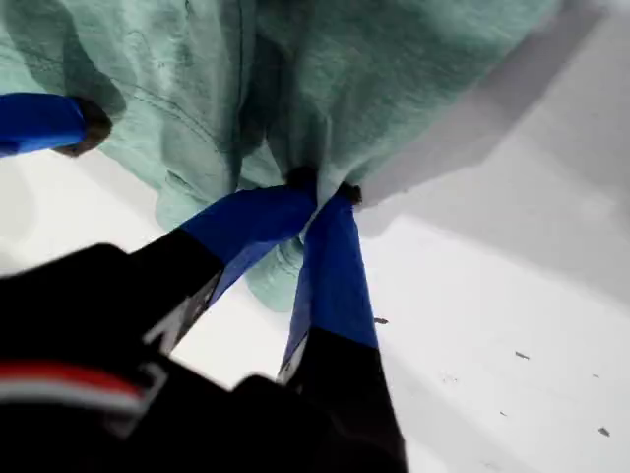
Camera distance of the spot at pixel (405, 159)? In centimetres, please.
14.0
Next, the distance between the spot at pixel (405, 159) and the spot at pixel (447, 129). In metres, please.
0.016
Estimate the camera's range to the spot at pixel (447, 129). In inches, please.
5.0
